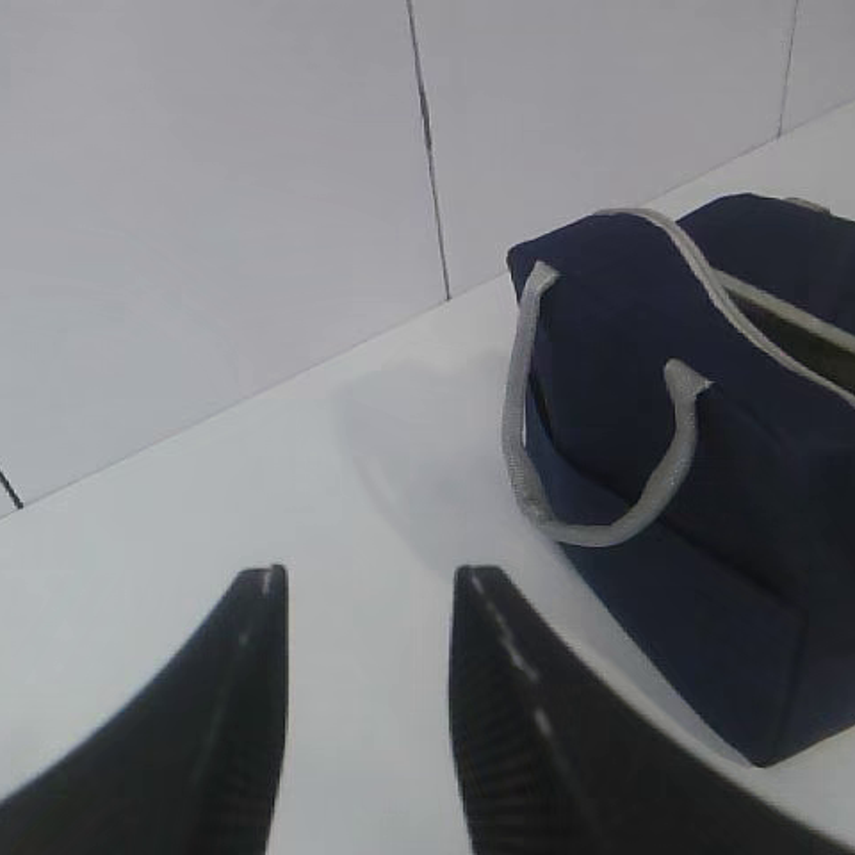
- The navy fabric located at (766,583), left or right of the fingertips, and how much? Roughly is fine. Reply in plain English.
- Something like 163 mm to the right.
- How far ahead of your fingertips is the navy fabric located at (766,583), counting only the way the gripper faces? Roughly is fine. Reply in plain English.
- Around 206 mm forward.
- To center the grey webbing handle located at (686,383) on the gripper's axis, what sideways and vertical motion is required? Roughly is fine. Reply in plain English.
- It's 131 mm to the right and 49 mm down in the gripper's frame.
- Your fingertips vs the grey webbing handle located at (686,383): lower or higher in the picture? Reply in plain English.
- The fingertips are lower in the picture.
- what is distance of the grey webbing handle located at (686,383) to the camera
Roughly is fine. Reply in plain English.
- 356 mm from the camera.
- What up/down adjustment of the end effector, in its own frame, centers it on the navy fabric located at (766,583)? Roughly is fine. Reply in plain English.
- For the arm to point straight at the navy fabric located at (766,583), its up/down shift in the gripper's frame is 124 mm down.
